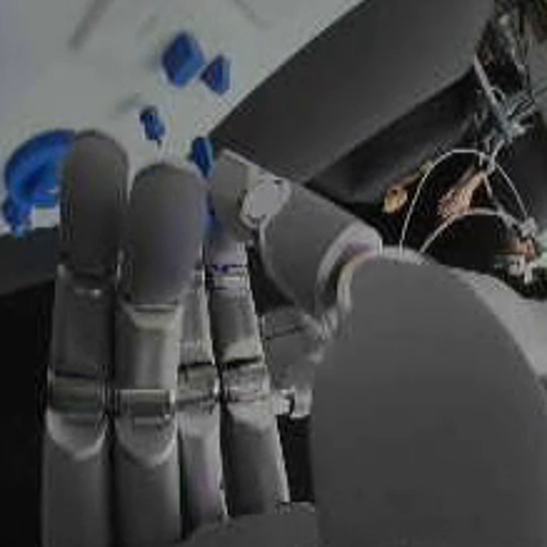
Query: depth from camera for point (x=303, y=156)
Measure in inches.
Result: 22.6 in
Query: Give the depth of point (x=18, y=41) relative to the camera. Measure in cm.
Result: 11.9 cm
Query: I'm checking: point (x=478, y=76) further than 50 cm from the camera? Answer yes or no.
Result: yes
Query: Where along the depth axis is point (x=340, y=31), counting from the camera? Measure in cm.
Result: 27.7 cm
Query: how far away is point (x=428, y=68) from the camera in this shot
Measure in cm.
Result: 45.3 cm
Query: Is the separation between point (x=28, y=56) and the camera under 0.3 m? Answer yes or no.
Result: yes
